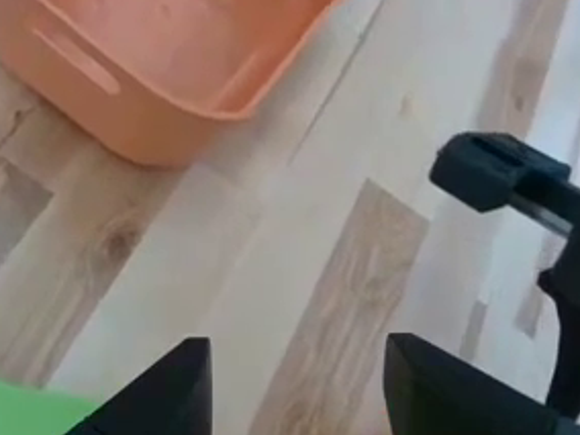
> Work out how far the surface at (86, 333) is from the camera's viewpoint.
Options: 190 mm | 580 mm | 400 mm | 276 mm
276 mm
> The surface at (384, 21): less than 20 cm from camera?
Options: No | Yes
No
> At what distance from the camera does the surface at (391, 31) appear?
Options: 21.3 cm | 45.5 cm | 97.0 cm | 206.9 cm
45.5 cm
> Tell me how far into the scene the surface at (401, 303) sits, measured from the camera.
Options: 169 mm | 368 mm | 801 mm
368 mm
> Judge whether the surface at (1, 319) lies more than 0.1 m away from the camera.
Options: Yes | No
Yes
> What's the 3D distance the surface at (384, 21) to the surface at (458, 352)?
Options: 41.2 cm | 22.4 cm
22.4 cm
